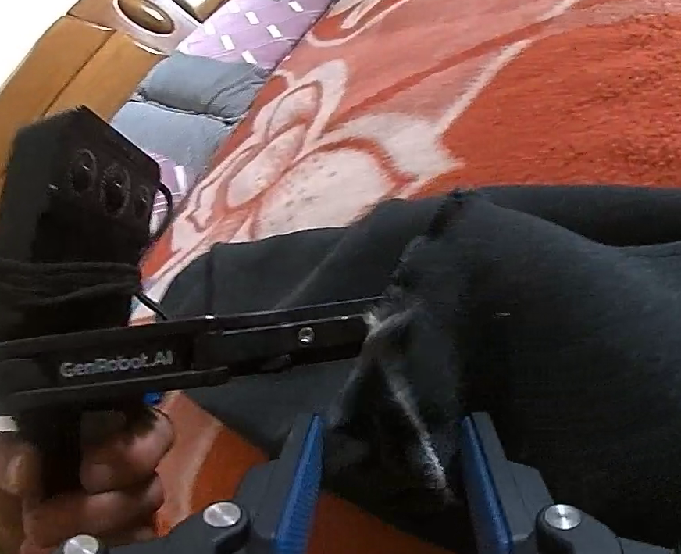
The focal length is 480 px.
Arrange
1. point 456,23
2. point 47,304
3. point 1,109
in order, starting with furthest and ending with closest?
point 1,109 → point 456,23 → point 47,304

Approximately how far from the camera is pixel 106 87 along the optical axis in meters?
1.04

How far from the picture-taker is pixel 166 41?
1.13m

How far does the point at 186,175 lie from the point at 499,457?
0.95m

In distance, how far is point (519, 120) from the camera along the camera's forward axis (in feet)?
0.90

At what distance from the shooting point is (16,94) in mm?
923

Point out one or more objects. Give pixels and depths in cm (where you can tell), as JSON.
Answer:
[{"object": "wooden headboard", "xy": [98, 45], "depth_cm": 103.8}, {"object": "cloth", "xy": [395, 381]}]

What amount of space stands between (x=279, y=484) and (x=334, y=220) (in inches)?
12.11

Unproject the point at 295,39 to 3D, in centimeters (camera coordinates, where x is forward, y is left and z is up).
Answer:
(106.8, 11.9, 57.6)

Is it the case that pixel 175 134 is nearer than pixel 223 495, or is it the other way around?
pixel 223 495

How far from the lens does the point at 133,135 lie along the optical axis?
98.4 cm

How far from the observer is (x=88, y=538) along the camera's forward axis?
6.9cm

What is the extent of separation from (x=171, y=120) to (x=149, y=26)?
1.221ft

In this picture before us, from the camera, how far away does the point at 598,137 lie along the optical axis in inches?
8.40

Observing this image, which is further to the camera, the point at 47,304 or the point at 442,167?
the point at 442,167

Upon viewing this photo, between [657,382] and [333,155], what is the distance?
0.41 m

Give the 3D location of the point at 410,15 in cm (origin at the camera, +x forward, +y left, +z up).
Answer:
(56.9, -8.5, 35.0)

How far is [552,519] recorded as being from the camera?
70 mm
